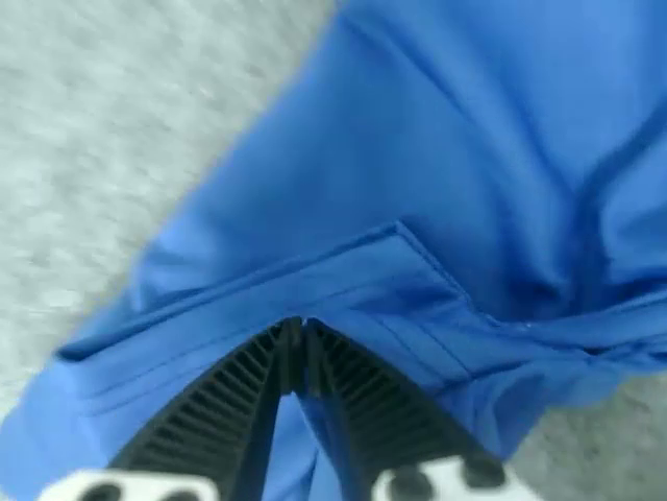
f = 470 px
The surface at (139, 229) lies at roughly 16.9 centimetres from the camera.
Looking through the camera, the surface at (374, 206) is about 14.2 centimetres away.
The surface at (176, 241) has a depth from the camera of 14.5 centimetres.
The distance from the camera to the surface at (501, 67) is 13.9 centimetres.
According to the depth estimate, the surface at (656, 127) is 12.6 centimetres from the camera.
